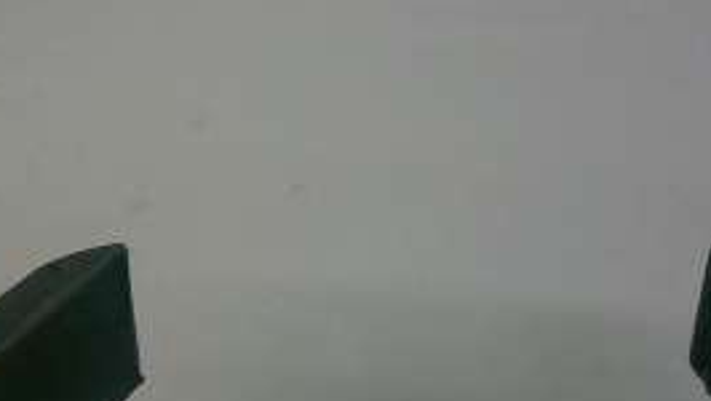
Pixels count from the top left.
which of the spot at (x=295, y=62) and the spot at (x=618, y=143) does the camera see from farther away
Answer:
The spot at (x=295, y=62)
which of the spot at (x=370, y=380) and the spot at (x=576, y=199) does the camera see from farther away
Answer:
The spot at (x=576, y=199)
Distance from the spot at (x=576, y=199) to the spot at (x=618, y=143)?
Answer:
Around 0.028 m
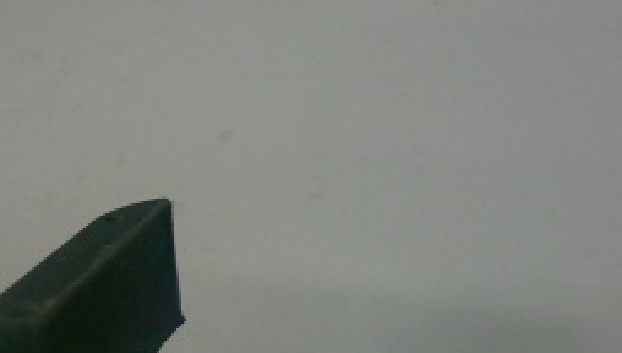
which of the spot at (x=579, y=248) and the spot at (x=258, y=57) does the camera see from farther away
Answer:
The spot at (x=258, y=57)
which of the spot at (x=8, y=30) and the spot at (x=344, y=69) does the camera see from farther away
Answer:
The spot at (x=8, y=30)
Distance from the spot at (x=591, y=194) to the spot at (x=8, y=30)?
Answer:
Around 0.358 m
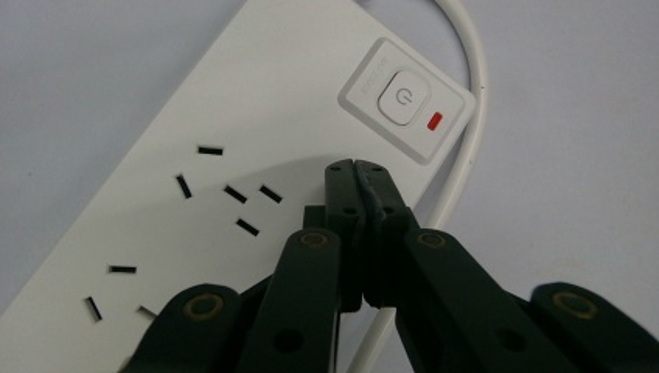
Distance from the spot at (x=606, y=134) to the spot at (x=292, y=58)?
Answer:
Around 0.152 m
